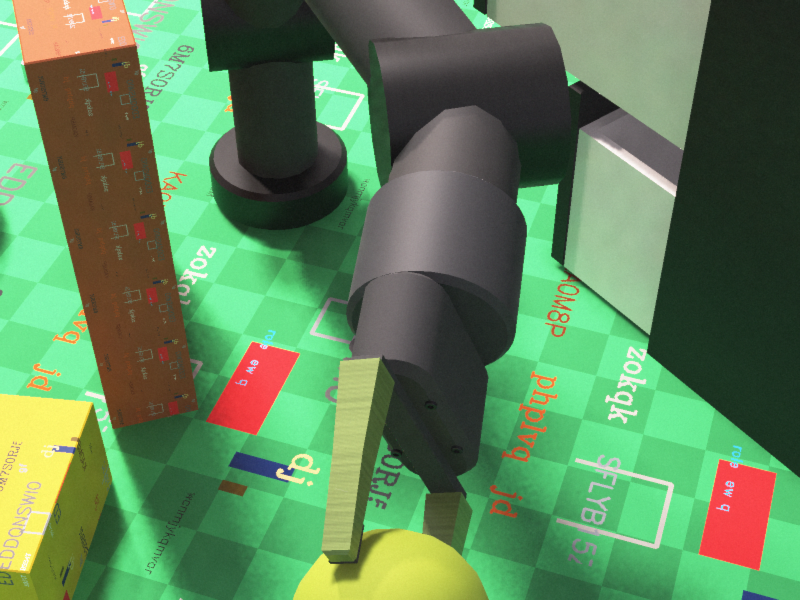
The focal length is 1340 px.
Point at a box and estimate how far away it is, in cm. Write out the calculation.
Location: (109, 200)
Edge pixels: (61, 215), (161, 195)
Size in the image = √((161 - 61)² + (215 - 195)²) = 102 px
Real size ≈ 5.5 cm
Depth = focal length · real size / size in the image = 1340 · 5.5 / 102 = 72.3 cm
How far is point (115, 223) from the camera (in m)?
0.747
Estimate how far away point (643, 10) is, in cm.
77.4
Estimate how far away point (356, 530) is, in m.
0.472
